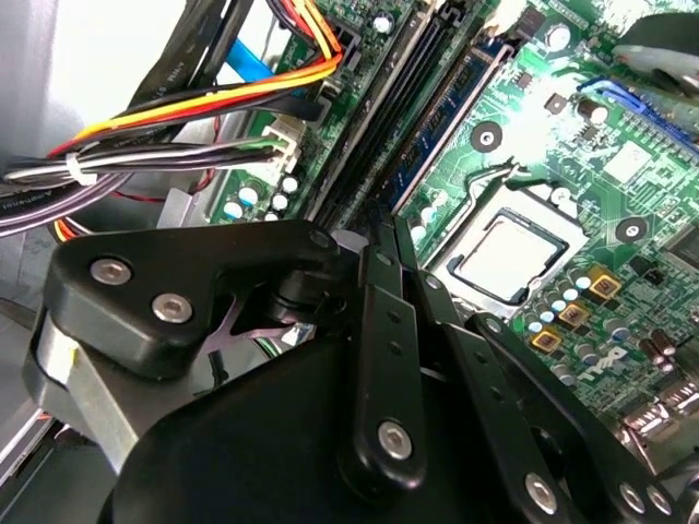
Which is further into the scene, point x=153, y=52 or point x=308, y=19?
Point x=153, y=52.
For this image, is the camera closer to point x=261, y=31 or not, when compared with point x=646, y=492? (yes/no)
No.
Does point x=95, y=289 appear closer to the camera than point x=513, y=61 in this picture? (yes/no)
Yes.
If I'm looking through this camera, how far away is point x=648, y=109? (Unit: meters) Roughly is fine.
0.14 meters.
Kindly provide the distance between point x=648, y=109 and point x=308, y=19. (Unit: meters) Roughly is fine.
0.12 meters.
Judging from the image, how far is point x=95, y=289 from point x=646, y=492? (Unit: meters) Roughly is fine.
0.11 meters.
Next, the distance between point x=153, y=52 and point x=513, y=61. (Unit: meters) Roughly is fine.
0.14 meters.
